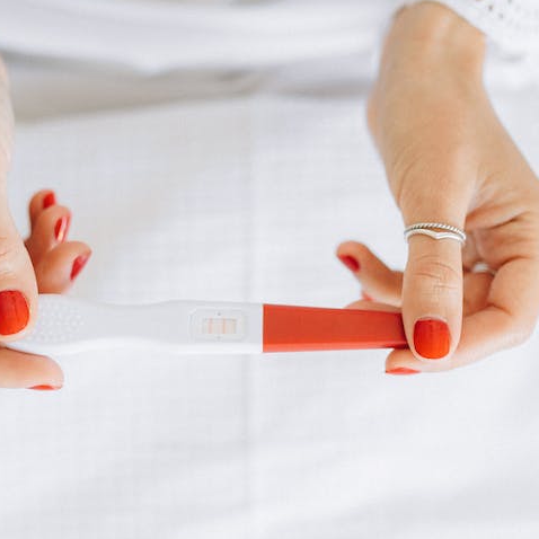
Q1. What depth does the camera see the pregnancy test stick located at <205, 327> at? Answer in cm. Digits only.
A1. 50.3

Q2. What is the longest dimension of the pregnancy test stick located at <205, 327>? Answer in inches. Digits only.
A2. 5.2

